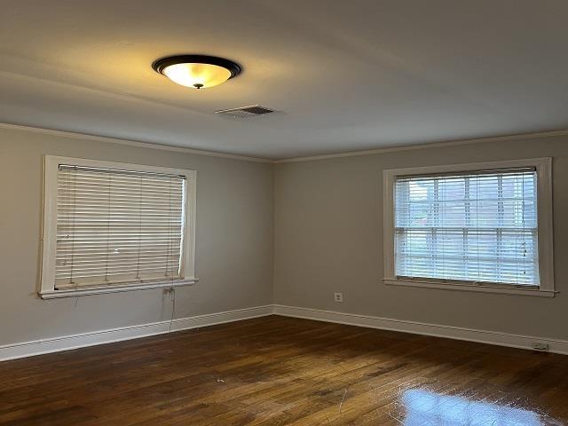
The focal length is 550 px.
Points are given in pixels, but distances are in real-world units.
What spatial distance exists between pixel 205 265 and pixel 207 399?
9.87ft

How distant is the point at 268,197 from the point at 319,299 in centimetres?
157

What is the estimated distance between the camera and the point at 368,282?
6.71 m

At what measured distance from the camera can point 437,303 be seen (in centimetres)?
612

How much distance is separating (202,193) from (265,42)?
4.01m

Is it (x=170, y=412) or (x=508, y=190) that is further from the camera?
(x=508, y=190)

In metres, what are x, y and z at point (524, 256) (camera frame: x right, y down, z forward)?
(2.44, 0.44, 5.57)

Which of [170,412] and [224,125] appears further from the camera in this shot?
[224,125]

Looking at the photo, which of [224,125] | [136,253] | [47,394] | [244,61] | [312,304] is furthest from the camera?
[312,304]

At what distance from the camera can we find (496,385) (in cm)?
426

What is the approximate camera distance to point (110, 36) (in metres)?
2.83

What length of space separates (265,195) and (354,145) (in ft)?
5.77

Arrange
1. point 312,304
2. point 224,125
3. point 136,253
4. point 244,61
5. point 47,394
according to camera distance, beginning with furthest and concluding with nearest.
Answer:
point 312,304 > point 136,253 > point 224,125 > point 47,394 > point 244,61

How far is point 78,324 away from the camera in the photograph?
18.2 feet

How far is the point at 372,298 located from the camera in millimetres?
6676

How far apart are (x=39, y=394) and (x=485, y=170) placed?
15.3ft

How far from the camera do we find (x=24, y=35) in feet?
9.19

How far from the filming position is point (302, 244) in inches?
291

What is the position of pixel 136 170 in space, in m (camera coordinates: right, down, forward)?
(-1.63, -0.47, 6.06)

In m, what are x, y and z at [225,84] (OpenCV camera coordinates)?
(-0.40, -0.88, 3.75)

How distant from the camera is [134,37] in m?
2.85

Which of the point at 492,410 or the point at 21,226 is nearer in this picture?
the point at 492,410

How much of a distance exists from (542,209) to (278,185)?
346cm
